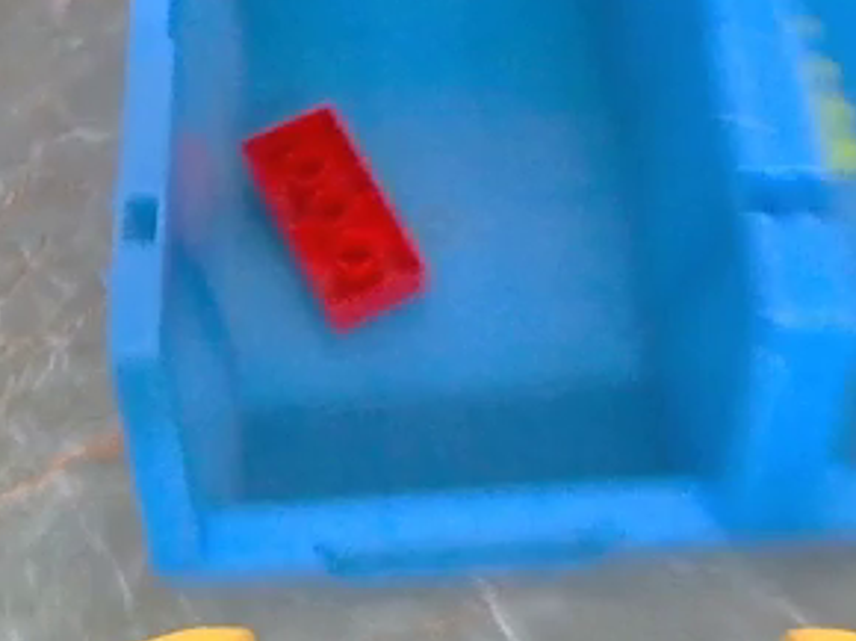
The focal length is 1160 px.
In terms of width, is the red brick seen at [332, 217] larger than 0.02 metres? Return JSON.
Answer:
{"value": true}
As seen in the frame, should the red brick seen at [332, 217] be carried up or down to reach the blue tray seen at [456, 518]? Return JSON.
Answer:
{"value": "down"}
